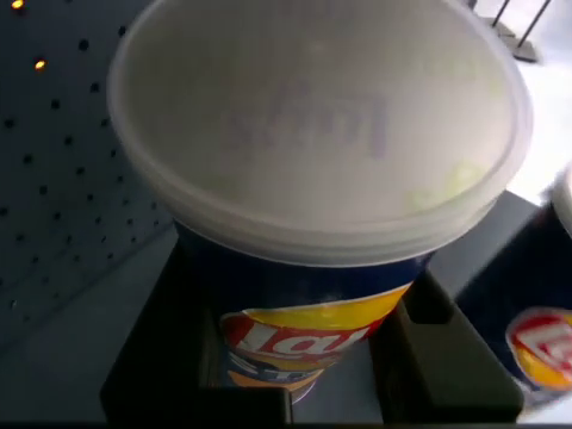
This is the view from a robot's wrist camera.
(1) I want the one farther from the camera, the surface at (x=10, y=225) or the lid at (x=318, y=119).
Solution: the surface at (x=10, y=225)
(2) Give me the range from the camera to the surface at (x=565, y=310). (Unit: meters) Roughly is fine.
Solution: 0.14 m
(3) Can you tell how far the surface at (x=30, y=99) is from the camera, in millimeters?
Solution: 203 mm
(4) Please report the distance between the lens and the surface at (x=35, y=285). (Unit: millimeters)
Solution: 269 mm
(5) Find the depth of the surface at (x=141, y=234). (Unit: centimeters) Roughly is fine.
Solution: 34 cm
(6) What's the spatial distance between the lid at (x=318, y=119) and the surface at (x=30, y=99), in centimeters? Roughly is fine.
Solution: 21 cm
